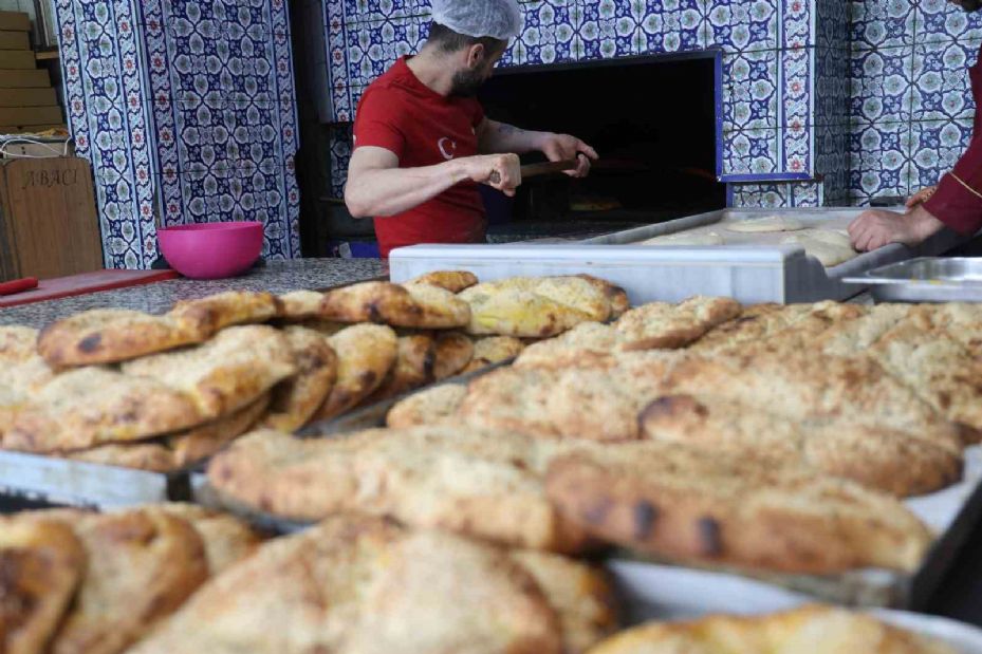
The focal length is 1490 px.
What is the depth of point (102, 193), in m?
5.029
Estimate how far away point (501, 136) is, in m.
4.434
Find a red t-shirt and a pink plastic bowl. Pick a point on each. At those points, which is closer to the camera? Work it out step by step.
Red t-shirt: pixel (420, 146), depth ≈ 394.6 cm
Pink plastic bowl: pixel (211, 248), depth ≈ 347.3 cm
Comparison: 347.3 < 394.6
Closer to the camera: pink plastic bowl
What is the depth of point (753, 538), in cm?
164.0
